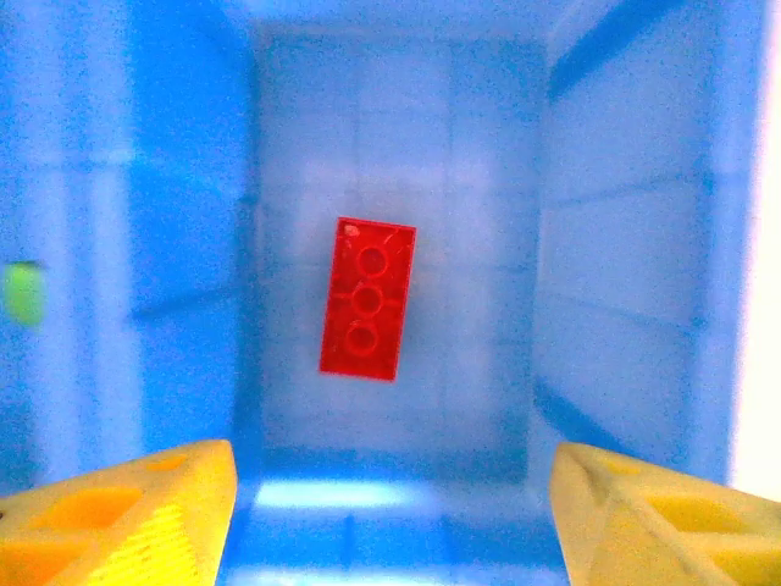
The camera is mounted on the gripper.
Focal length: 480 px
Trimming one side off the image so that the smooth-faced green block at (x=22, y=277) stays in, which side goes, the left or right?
right
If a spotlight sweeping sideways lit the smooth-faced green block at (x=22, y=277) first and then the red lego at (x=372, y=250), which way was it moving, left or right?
right
